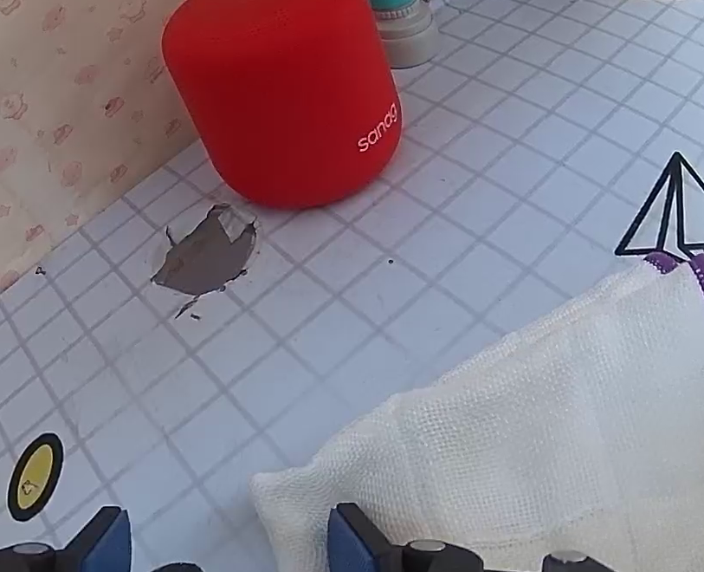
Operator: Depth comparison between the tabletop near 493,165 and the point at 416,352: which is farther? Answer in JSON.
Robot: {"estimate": "tabletop near 493,165"}
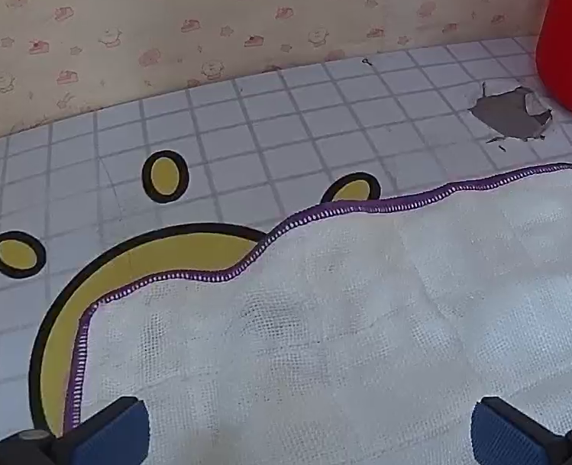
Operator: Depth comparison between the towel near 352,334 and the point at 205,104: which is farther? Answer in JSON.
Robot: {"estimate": "point at 205,104"}
